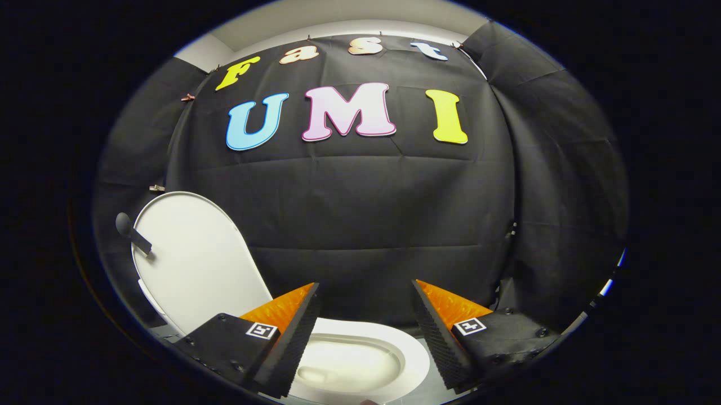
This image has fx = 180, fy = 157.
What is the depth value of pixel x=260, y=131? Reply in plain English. 621 mm.
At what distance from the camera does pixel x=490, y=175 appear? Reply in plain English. I'd say 640 mm.
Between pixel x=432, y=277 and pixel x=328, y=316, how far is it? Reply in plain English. I'd say 474 mm.
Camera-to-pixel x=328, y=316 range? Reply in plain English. I'd estimate 648 mm.
